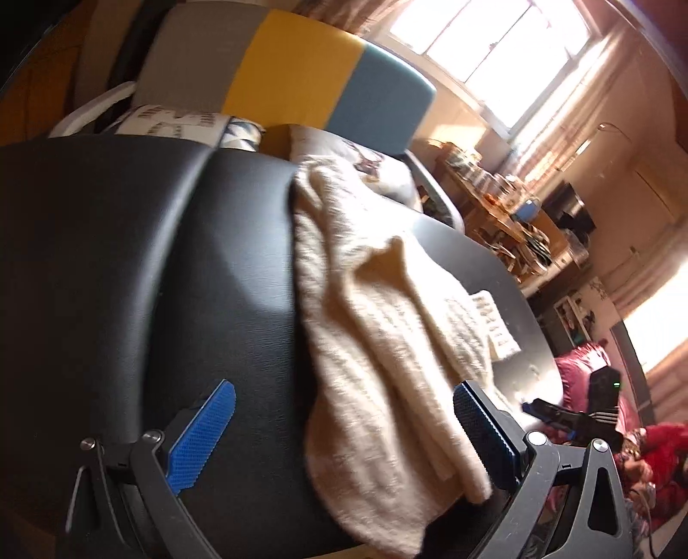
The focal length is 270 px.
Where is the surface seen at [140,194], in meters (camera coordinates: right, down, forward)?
(-0.266, -0.142, 0.250)

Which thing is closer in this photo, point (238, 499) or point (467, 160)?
point (238, 499)

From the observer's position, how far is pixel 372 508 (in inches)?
6.37

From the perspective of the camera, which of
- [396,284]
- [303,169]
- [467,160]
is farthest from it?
[467,160]

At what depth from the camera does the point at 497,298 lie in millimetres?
563

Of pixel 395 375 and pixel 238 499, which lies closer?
pixel 238 499

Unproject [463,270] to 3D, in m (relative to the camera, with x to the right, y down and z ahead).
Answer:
(0.266, -0.070, 0.542)

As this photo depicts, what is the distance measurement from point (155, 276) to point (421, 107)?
1.142 m

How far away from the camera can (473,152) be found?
4.144 feet

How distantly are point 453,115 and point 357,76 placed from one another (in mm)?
731

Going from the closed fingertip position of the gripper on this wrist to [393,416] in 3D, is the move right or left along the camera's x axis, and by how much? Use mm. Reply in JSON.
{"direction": "right", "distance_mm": 41}

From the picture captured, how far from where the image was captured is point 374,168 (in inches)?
32.33

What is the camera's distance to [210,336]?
210 millimetres

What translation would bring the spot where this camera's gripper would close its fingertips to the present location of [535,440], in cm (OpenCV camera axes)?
(6.2, 1.0, -7.0)

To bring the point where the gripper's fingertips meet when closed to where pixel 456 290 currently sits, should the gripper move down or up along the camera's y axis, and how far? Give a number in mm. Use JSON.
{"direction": "up", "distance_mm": 49}

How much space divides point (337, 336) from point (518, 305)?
2.113 ft

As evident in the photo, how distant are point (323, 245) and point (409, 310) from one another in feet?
0.414

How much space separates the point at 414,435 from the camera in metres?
0.207

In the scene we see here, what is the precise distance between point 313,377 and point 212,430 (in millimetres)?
153

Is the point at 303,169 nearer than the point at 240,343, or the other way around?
the point at 240,343

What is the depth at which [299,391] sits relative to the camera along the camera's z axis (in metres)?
0.221

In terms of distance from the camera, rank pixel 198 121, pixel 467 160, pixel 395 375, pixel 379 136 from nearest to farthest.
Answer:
pixel 395 375, pixel 198 121, pixel 379 136, pixel 467 160

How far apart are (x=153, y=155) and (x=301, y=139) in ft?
1.878

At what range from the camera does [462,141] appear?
1.254 meters

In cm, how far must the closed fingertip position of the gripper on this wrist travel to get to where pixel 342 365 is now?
7.5

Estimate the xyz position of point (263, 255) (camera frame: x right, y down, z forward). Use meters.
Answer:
(-0.091, -0.054, 0.291)

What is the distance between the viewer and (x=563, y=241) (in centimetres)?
158.3
